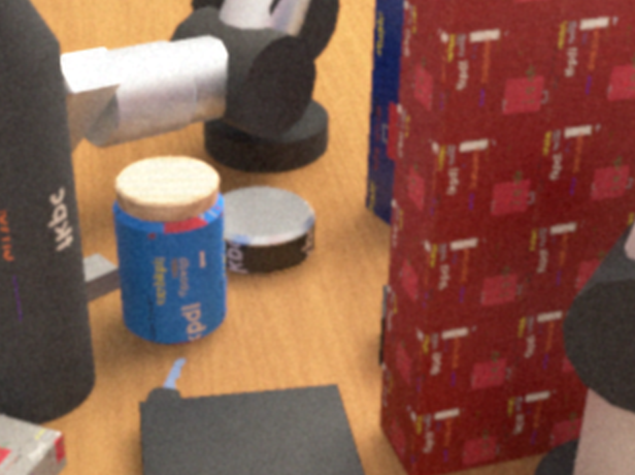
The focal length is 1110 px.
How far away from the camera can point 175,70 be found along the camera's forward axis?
83.9 cm

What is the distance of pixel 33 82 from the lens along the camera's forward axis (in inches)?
22.82

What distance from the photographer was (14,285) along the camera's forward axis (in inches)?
24.73

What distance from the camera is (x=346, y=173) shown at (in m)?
0.98

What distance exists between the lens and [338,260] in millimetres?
855
